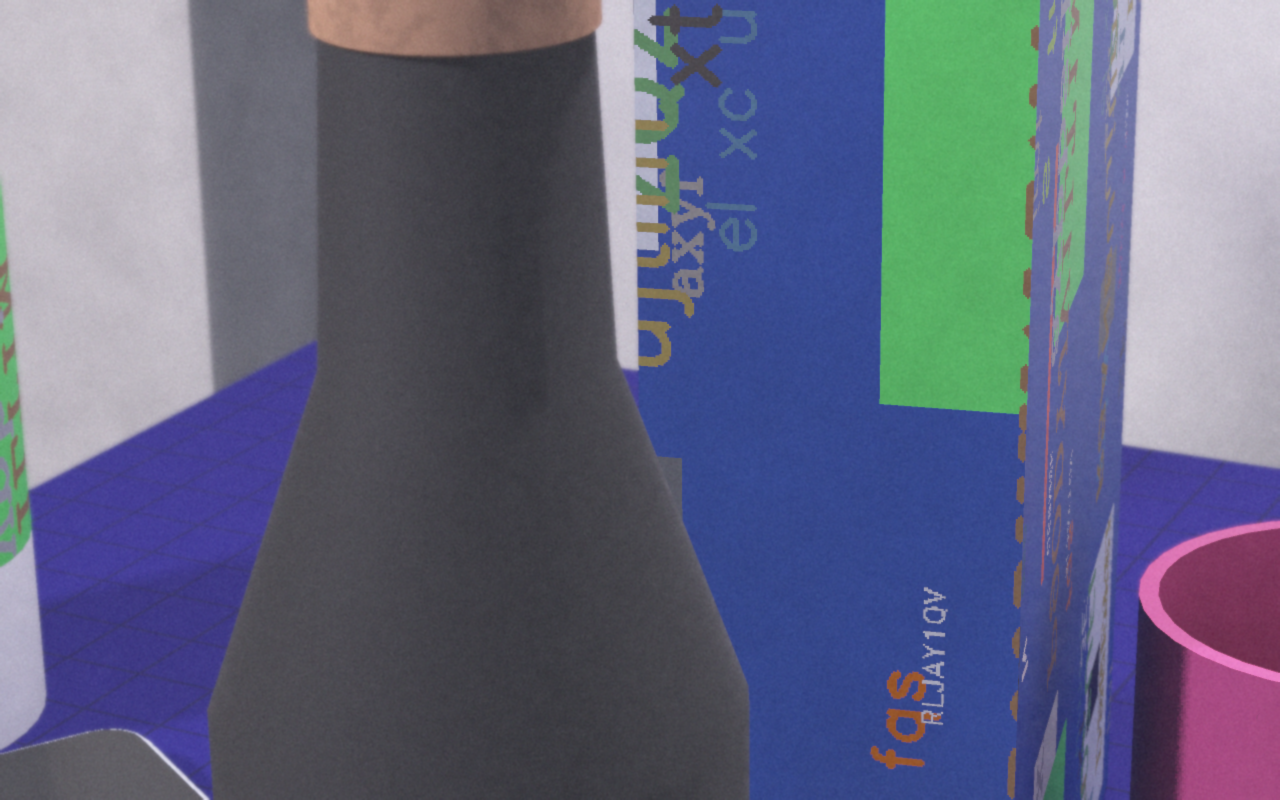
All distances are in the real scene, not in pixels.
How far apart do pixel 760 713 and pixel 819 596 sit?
0.02 metres

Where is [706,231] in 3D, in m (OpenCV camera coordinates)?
(0.010, -0.024, 0.425)

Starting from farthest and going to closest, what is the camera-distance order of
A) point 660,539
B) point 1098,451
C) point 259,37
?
point 259,37 > point 1098,451 > point 660,539

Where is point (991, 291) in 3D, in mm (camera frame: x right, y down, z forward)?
(50, -15, 417)

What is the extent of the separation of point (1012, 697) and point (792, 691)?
1.31 inches

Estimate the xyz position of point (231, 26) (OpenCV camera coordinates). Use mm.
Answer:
(-214, -195, 1547)

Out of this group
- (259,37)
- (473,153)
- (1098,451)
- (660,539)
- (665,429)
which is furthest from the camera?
(259,37)

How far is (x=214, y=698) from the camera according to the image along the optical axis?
323 mm

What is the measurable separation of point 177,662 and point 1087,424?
0.25 m

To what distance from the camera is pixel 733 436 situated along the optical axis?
43.4 cm

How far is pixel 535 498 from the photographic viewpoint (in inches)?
11.87

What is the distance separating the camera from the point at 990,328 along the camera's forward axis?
1.374 feet

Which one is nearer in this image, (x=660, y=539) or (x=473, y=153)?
(x=473, y=153)

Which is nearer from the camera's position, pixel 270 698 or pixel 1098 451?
pixel 270 698

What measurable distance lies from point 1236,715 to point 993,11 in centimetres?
11.3

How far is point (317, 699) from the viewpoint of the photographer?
0.999ft

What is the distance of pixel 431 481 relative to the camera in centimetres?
30.0

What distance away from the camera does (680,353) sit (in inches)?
17.01

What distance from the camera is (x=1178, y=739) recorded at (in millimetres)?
450

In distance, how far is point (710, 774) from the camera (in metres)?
0.31

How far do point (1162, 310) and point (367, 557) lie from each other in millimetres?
580

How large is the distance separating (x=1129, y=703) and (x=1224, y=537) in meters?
0.17

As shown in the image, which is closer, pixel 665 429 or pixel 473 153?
pixel 473 153
